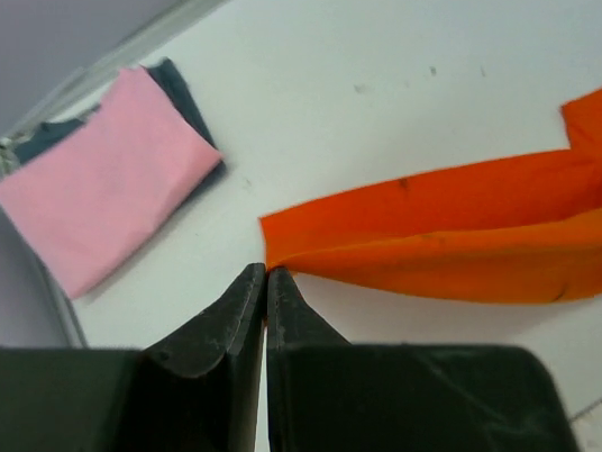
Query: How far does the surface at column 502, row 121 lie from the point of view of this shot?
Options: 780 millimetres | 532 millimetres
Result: 532 millimetres
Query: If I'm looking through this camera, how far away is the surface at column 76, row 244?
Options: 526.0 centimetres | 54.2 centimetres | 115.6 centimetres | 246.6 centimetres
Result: 54.2 centimetres
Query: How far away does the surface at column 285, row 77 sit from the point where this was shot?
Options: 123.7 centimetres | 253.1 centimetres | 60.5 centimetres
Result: 60.5 centimetres
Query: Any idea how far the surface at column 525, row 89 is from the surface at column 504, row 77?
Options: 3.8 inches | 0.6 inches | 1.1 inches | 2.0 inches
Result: 1.1 inches
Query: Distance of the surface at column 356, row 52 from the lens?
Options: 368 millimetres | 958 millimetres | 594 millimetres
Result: 594 millimetres
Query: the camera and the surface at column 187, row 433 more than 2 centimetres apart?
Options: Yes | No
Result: Yes
